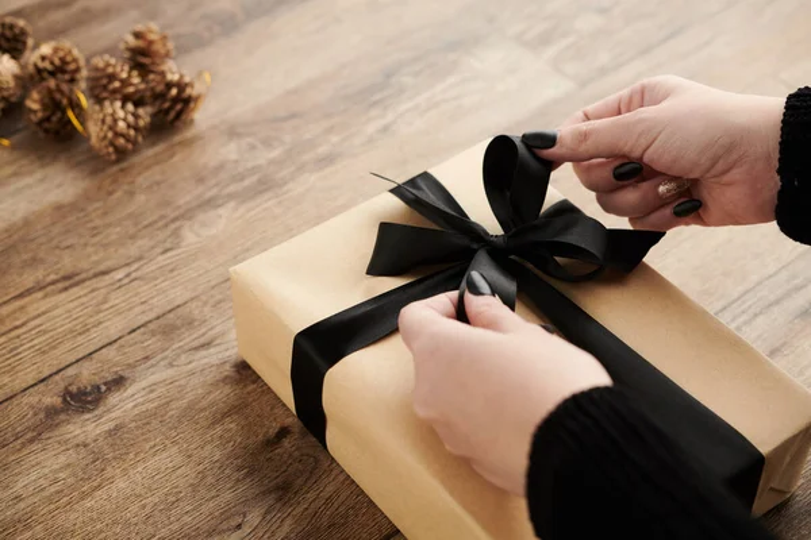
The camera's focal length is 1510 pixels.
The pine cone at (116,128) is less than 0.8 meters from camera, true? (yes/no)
no
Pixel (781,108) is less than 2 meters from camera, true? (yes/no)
yes
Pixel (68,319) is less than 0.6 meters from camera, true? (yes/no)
no
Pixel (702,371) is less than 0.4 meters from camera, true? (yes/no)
no
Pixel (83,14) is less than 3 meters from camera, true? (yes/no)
yes
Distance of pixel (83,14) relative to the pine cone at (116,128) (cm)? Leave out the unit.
17.8
